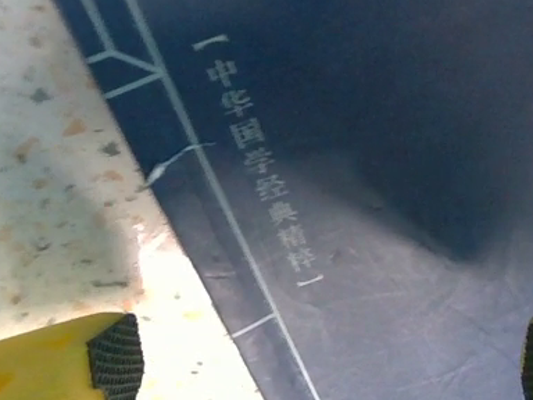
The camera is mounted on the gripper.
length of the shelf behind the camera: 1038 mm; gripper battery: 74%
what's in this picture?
a close-up of a dark blue book cover with pale chinese characters and line decoration, lying on a speckled surface with yellow and black gripper fingers at the edges.
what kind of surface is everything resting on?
a pale, speckled, terrazzo-like surface
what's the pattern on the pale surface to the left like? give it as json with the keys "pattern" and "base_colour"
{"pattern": "speckled", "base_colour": "off-white"}
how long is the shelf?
1038 mm
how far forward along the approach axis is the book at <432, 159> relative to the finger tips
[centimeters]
2 cm
